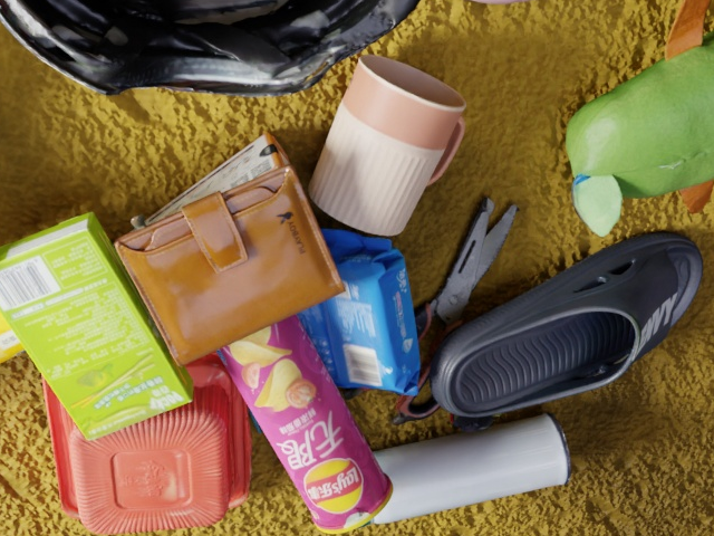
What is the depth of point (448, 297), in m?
0.853
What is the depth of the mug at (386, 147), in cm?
74.9
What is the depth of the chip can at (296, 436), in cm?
79.7
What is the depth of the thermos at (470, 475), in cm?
92.2
